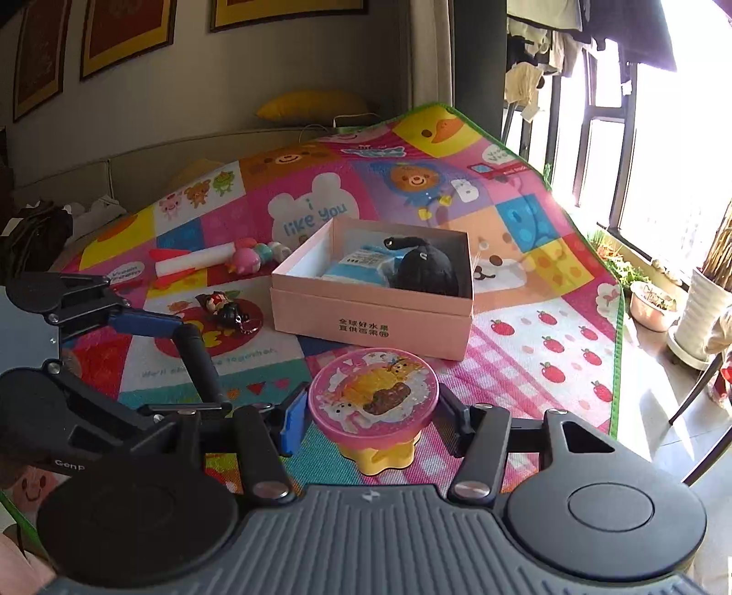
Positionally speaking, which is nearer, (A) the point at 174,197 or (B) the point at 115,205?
(A) the point at 174,197

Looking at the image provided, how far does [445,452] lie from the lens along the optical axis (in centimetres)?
22.8

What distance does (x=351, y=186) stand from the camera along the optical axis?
54.0cm

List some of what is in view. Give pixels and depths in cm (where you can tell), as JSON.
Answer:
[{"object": "box", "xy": [371, 316], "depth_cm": 31.4}, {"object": "white-and-red toy", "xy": [197, 261], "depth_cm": 46.1}, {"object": "cylinder", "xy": [201, 362]}]

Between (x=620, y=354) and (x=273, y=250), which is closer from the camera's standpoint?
(x=620, y=354)

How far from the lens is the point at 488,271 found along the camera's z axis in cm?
49.4

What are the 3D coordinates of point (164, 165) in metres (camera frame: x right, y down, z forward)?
(-0.839, -0.582, 1.117)

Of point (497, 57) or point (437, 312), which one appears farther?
point (497, 57)

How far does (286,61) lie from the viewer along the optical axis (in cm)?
108.4

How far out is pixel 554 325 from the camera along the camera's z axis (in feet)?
1.285

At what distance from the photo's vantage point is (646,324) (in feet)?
4.352

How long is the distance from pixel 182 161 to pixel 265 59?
1.779ft

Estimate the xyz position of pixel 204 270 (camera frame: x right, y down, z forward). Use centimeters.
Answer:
(-25.7, -6.0, 48.3)

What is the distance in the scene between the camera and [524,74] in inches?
43.36

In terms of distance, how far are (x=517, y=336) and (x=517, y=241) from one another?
22.9cm

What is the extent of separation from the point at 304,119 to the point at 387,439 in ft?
3.836

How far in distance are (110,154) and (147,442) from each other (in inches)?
73.51

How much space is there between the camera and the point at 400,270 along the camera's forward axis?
1.234ft
